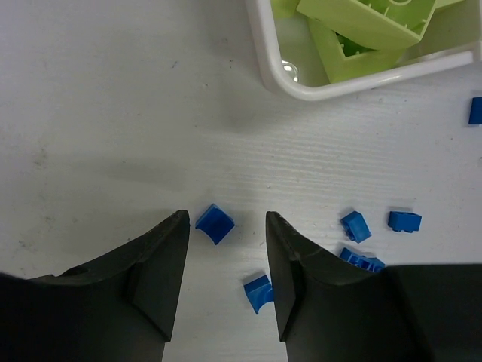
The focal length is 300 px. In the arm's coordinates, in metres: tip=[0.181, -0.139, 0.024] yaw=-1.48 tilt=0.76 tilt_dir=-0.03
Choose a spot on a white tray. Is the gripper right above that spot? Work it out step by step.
White tray: at (453, 26)
Going straight down, the gripper lands at: (228, 209)
Error right in the image ≈ 0.100 m
Error up in the image ≈ 0.088 m
Image right, in the arm's axes = (cos(yaw), sin(yaw)) = (cos(-1.48), sin(-1.48)) = (0.091, -0.996)
Image up, in the arm's axes = (-sin(yaw), cos(yaw)) = (0.996, 0.091)
Move = error right × image right + error up × image up = 0.100 × (0.091, -0.996) + 0.088 × (0.996, 0.091) = (0.097, -0.092) m
Goal = tip + move = (0.181, -0.139) + (0.097, -0.092) = (0.278, -0.231) m
Length of the move = √(0.097² + (-0.092)²) = 0.134 m
Lined up (within 0.02 m)? 0.134 ≥ 0.02, so no
